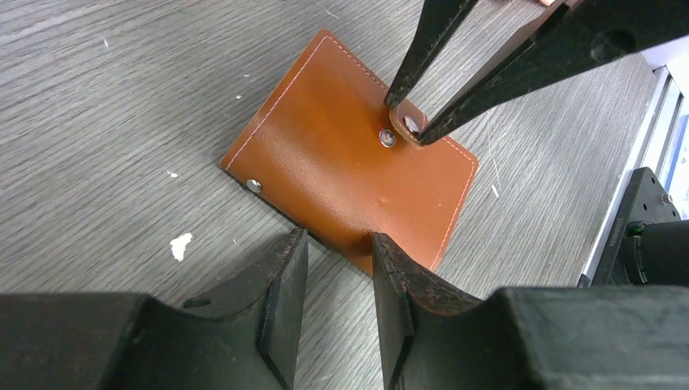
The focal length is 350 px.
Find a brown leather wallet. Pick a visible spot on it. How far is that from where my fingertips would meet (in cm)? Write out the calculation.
Where the fingertips would meet: at (338, 239), depth: about 14.9 cm
Brown leather wallet: at (355, 187), depth: about 15.1 cm
Forward = object depth - fingertip depth = 15.1 - 14.9 = 0.2 cm
Right of the fingertips: about 0.7 cm
Down from the fingertips: about -2.2 cm
Total distance = sqrt(forward^2 + right^2 + down^2) = sqrt(0.2^2 + 0.7^2 + (-2.2)^2) = 2.3 cm
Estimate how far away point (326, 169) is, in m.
0.147
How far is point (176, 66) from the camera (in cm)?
14.4
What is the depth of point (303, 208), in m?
0.145
